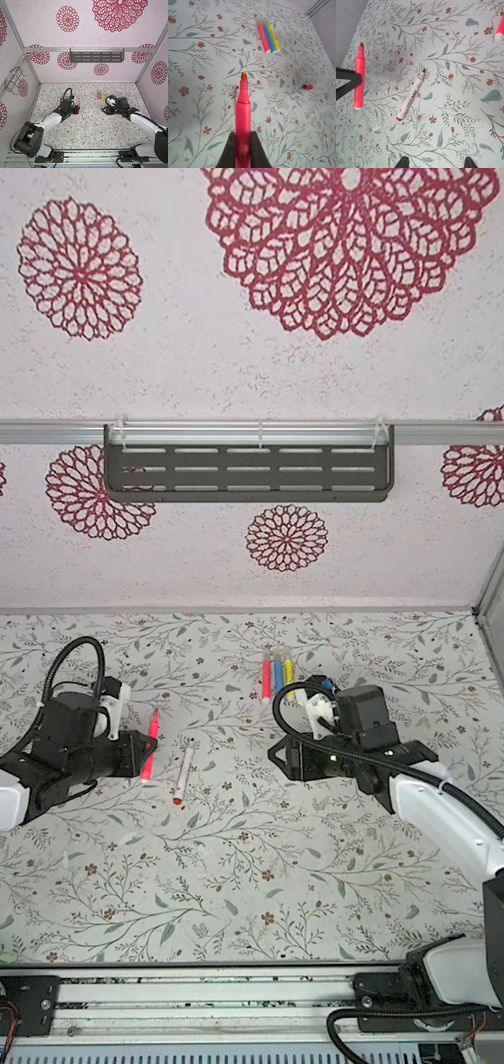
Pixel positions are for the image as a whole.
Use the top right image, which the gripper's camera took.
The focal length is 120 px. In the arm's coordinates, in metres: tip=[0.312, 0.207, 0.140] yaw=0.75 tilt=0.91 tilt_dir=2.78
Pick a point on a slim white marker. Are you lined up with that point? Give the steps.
Slim white marker: at (411, 96)
Going straight down, the gripper lands at: (471, 149)
Offset right in the image ~ -0.130 m
Offset up in the image ~ 0.108 m
Image right, in the arm's axes = (cos(yaw), sin(yaw)) = (cos(0.75), sin(0.75)) = (0.732, 0.682)
Image up, in the arm's axes = (-sin(yaw), cos(yaw)) = (-0.682, 0.732)
Move = offset right * image right + offset up * image up = -0.130 * (0.732, 0.682) + 0.108 * (-0.682, 0.732) = (-0.169, -0.010) m
Goal = tip + move = (0.312, 0.207) + (-0.169, -0.010) = (0.143, 0.197) m
Length of the move = sqrt((-0.169)**2 + (-0.010)**2) = 0.169 m
Lined up (within 0.02 m)? 0.169 >= 0.02, so no
